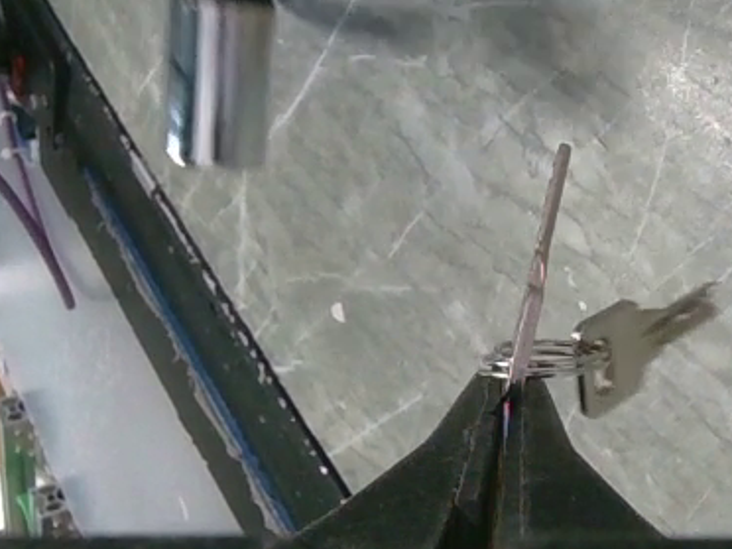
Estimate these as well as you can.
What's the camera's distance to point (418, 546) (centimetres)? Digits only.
7.6
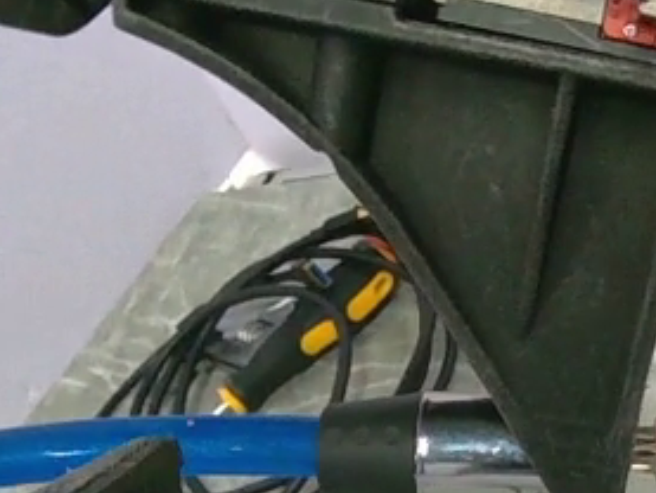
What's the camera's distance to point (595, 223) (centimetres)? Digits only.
17.5
